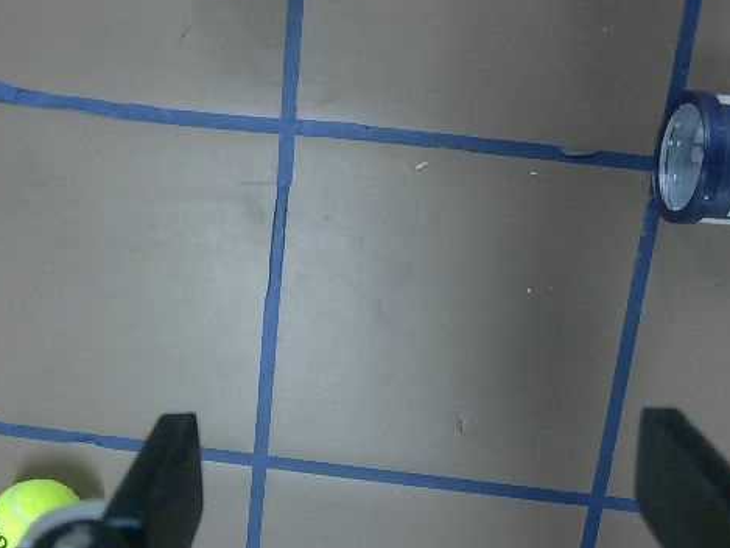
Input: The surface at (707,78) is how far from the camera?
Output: 44.6 centimetres
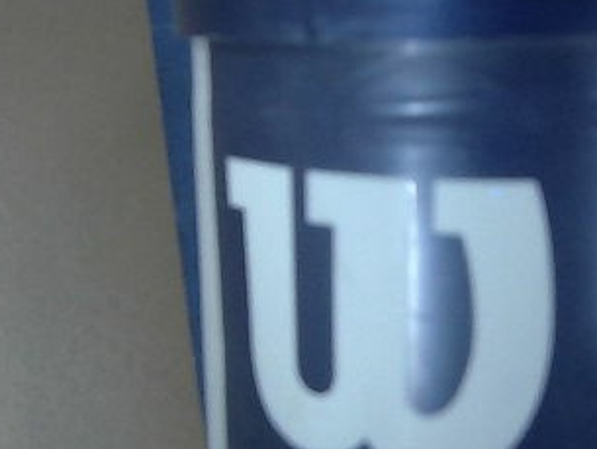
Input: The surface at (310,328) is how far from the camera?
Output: 9.3 centimetres
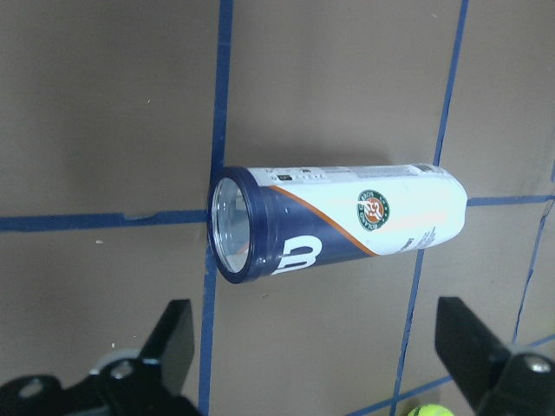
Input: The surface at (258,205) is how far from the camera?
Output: 24.3 centimetres
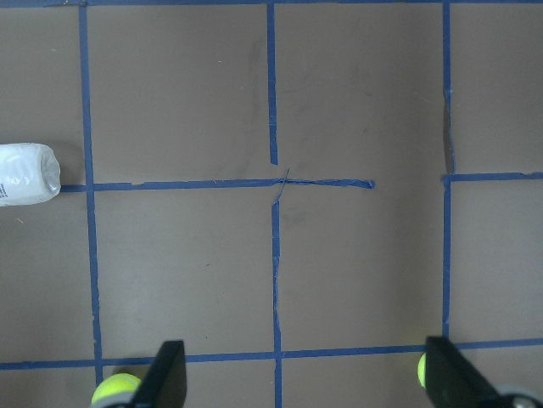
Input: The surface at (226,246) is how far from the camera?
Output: 53.5 centimetres
